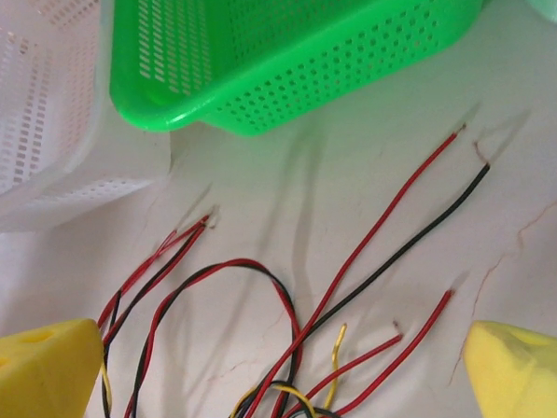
more distant: the spot at pixel column 175, row 342 or the spot at pixel column 501, row 156:
The spot at pixel column 175, row 342.
depth reading for the spot at pixel column 112, row 358:
0.308 m.
closer to camera (the spot at pixel column 231, row 34 vs the spot at pixel column 341, row 347):
The spot at pixel column 341, row 347.
estimated 3D distance, the spot at pixel column 231, row 34 to the spot at pixel column 175, row 342:
0.274 m.
sensor-to-spot at pixel column 233, row 217 distance:
0.286 m.
the spot at pixel column 536, row 256 camera depth:
0.185 m.
